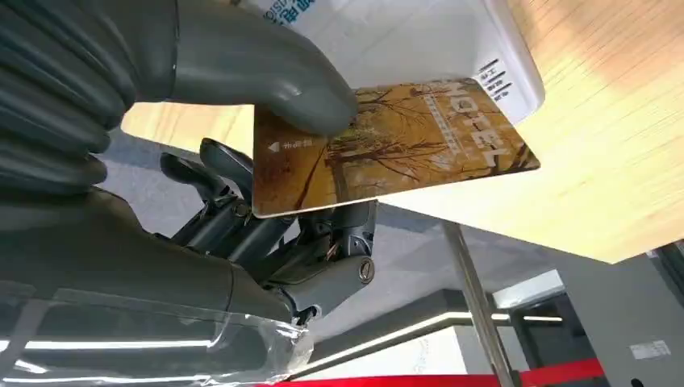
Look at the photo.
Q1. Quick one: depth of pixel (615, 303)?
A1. 865 mm.

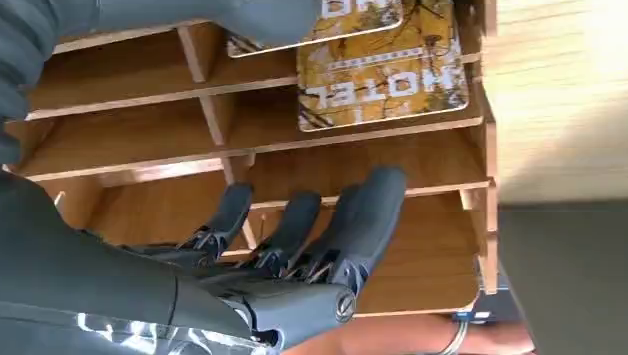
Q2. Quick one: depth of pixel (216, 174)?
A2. 235 mm.

